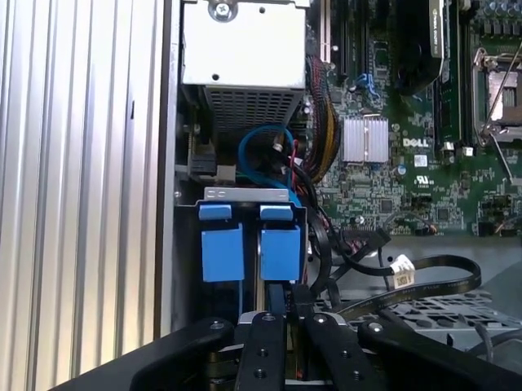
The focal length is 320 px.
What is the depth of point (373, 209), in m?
0.31
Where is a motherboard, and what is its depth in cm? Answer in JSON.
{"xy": [408, 162], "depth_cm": 31.5}
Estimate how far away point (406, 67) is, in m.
0.28
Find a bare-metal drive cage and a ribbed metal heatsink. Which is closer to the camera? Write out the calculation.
Bare-metal drive cage: at (245, 195), depth ~ 16.9 cm
Ribbed metal heatsink: at (364, 138), depth ~ 30.7 cm
Comparison: 16.9 < 30.7
Closer: bare-metal drive cage
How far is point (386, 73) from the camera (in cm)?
31.7
